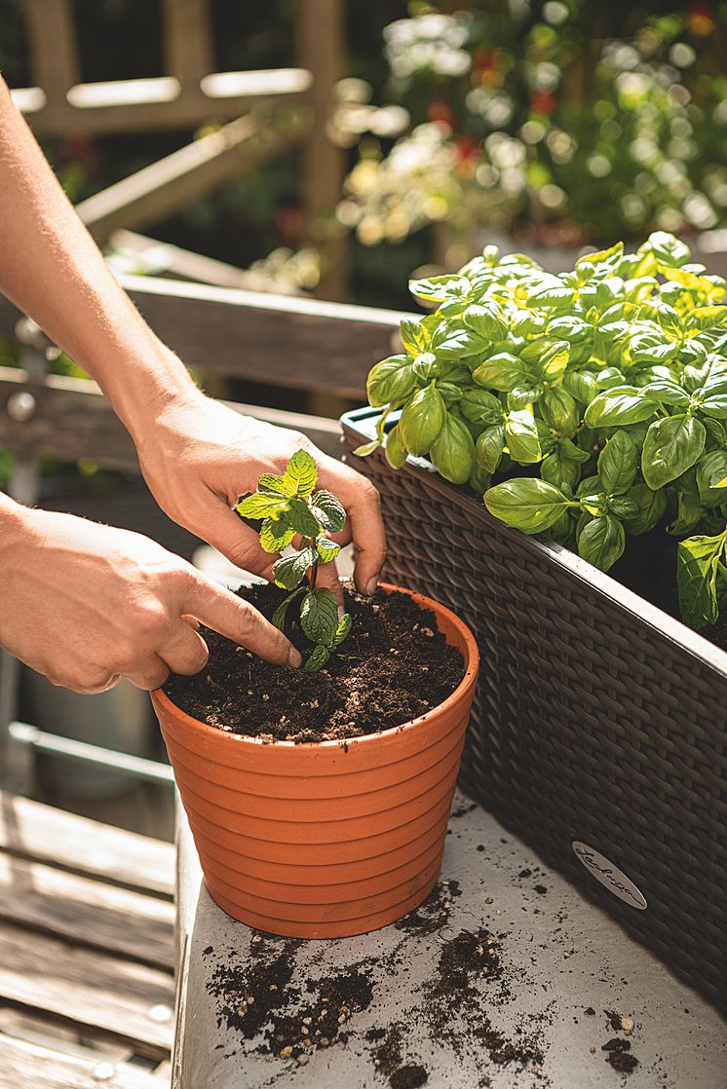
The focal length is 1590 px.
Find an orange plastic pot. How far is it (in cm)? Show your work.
Location: (325, 811)
Edge pixels: (201, 857), (459, 763)
Span in pixels = sqrt((459 - 201)^2 + (857 - 763)^2) = 275 px
Actual span ≈ 15.7 cm
Depth = focal length * actual span / span in pixels = 1590 * 15.7 / 275 = 90.8 cm
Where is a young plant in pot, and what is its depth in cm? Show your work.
Location: (323, 739)
Edge pixels: (313, 462), (316, 935)
Span in pixels = sqrt((316 - 313)^2 + (935 - 462)^2) = 473 px
Actual span ≈ 27.5 cm
Depth = focal length * actual span / span in pixels = 1590 * 27.5 / 473 = 92.4 cm
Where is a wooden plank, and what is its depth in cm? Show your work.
Location: (157, 101)
Edge pixels: (26, 114), (310, 84)
Span in pixels = sqrt((310 - 26)^2 + (114 - 84)^2) = 286 px
Actual span ≈ 48.8 cm
Depth = focal length * actual span / span in pixels = 1590 * 48.8 / 286 = 271.3 cm
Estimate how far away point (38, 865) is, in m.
1.411
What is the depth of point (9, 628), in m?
0.907
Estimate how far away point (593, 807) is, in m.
0.935
